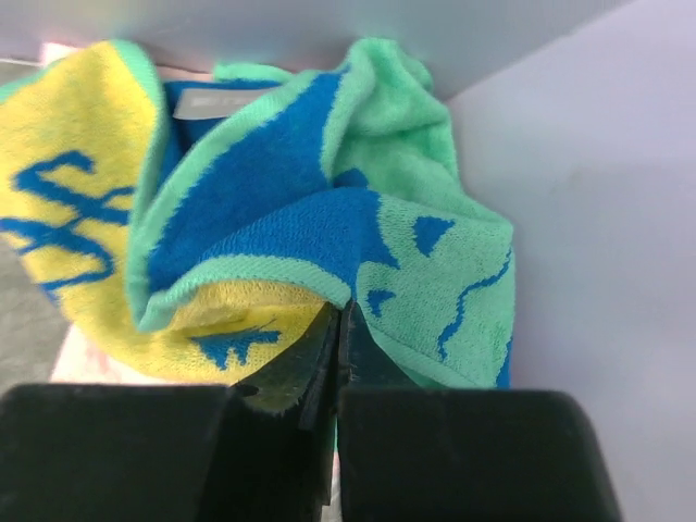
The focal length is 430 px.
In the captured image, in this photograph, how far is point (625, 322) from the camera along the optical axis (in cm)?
16.2

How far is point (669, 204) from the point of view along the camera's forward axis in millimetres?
147

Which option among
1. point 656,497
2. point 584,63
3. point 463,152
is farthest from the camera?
point 463,152

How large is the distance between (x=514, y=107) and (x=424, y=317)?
0.394 feet

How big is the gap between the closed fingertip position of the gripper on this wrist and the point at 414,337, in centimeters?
3.2

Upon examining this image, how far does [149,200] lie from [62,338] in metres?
0.08

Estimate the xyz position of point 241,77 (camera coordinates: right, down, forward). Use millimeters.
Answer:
(-55, -86, 202)

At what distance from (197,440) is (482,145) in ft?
0.76

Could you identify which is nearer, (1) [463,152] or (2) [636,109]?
(2) [636,109]

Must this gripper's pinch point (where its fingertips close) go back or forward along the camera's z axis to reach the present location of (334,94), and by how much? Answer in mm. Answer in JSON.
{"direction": "forward", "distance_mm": 21}

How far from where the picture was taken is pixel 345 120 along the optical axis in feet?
0.57

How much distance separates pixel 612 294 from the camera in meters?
0.17

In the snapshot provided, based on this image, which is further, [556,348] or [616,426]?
[556,348]

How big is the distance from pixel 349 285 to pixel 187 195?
6.7 centimetres

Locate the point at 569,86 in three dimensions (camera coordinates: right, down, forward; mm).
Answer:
(92, -74, 183)

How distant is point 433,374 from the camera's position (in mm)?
157

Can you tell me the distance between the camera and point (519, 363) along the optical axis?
0.696 ft

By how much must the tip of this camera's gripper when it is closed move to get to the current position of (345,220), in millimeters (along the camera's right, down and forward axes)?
(1, -32, 3)

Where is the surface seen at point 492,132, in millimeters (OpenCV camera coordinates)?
(72, -67, 226)

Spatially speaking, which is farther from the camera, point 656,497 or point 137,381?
point 137,381

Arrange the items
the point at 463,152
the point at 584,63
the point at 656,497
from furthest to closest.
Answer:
the point at 463,152, the point at 584,63, the point at 656,497

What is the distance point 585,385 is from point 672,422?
1.34 inches

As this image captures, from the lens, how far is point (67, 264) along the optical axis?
6.29 inches

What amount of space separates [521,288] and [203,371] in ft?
0.49

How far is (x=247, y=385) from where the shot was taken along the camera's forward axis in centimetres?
7.9

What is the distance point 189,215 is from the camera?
0.502 ft

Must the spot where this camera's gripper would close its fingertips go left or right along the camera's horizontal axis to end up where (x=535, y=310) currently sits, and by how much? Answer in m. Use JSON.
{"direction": "right", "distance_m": 0.090}
